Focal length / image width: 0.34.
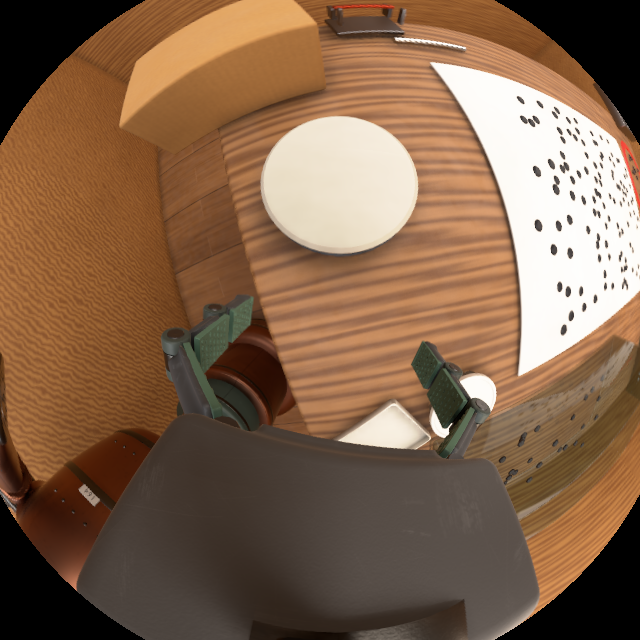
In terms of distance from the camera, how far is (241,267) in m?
1.057

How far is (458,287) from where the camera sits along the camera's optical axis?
26.3 cm

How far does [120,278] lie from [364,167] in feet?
3.589

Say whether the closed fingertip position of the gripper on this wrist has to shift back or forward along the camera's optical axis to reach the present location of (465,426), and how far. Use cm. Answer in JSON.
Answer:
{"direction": "back", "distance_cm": 9.0}

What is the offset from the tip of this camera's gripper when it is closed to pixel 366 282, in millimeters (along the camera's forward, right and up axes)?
(107, 46, 58)

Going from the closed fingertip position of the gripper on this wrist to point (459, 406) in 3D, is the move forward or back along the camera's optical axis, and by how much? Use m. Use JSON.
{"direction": "back", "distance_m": 0.069}

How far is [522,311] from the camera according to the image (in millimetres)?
248

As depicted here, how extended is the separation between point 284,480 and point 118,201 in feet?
4.462

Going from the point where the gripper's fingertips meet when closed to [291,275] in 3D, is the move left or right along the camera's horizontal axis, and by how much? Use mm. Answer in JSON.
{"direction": "left", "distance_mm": 51}

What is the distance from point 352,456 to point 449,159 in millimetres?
363

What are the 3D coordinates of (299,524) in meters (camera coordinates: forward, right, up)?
(0.025, -0.003, -0.034)

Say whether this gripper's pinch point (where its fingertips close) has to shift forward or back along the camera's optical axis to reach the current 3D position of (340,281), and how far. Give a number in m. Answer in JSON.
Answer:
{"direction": "forward", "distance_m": 0.110}

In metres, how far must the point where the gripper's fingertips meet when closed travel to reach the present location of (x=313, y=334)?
0.133

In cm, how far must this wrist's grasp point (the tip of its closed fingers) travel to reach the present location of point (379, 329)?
13.7

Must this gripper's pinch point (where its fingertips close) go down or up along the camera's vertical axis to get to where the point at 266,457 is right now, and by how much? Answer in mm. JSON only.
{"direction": "down", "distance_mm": 17}

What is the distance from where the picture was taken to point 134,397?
66.1 centimetres

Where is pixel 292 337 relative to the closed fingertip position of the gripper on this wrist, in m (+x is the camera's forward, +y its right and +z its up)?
(0.135, -0.052, -0.014)

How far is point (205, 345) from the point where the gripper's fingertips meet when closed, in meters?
0.099

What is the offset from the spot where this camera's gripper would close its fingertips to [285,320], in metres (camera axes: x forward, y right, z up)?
(0.130, -0.061, 0.009)

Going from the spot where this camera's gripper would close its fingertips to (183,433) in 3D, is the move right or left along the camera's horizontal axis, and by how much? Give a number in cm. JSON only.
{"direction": "left", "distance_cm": 4.2}
